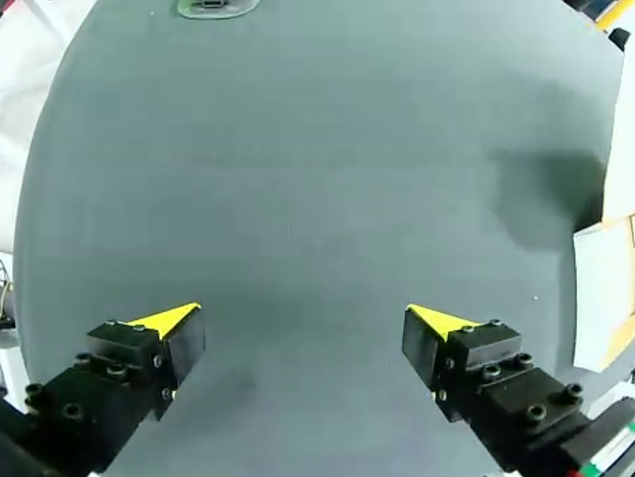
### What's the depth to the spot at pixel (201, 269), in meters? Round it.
About 0.17 m.

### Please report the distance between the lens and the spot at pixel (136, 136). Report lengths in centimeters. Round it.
About 17 cm.

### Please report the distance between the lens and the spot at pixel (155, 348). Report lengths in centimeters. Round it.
About 7 cm.

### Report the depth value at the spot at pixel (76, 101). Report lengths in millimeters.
About 169 mm.

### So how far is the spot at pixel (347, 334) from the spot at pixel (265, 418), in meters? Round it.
About 0.08 m.

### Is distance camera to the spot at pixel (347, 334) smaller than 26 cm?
Yes.

